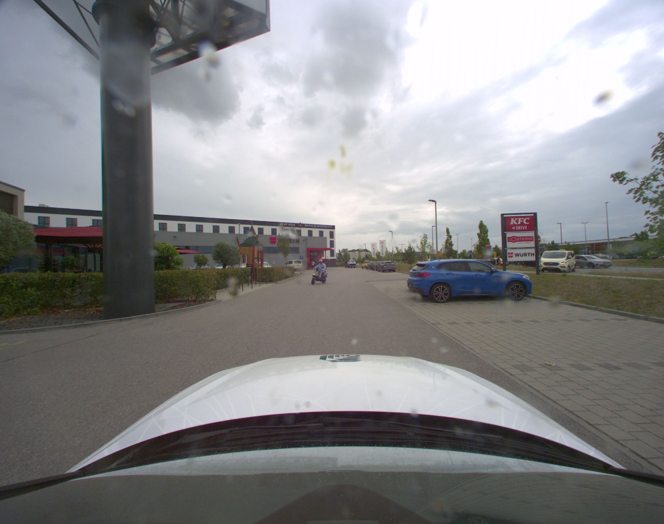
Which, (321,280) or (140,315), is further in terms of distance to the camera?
(321,280)

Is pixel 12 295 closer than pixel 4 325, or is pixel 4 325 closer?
pixel 4 325

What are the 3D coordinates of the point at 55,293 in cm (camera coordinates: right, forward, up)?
(-918, 811, -107)

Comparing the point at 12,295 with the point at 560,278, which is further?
the point at 560,278

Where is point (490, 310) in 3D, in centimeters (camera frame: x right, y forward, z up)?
(448, 724, -144)

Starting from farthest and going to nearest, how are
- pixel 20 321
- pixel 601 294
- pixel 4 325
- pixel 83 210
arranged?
pixel 83 210 > pixel 601 294 > pixel 20 321 > pixel 4 325

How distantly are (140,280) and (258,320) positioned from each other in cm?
419

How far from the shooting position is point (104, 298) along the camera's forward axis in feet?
23.5

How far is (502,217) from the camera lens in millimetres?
17406

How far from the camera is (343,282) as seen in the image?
59.3ft

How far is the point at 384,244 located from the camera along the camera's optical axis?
6046 centimetres

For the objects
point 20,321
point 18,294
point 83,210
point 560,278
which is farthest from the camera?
point 83,210

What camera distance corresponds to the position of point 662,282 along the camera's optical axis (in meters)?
11.5

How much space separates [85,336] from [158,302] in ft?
12.8

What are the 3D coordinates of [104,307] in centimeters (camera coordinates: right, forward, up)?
(-668, 714, -133)

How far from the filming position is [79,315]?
24.3 ft

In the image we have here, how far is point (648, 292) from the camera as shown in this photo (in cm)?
1108

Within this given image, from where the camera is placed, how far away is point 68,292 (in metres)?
8.08

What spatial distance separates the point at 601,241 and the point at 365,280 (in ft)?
330

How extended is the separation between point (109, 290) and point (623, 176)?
728 inches

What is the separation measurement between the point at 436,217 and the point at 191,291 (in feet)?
56.6

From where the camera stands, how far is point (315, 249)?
171 feet

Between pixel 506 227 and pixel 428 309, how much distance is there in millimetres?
14134
